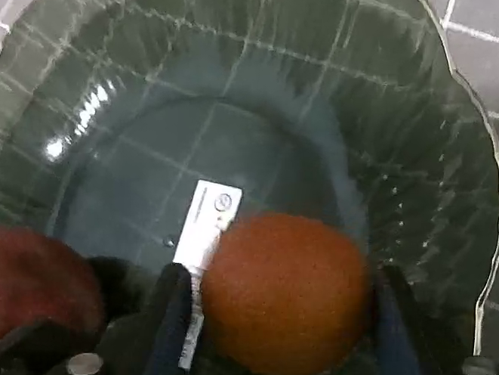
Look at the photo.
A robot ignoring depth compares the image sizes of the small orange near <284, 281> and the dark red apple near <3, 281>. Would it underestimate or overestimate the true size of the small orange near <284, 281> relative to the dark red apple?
overestimate
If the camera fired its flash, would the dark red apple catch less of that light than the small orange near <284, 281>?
yes
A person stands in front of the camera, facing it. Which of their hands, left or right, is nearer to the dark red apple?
right
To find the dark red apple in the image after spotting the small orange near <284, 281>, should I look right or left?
left
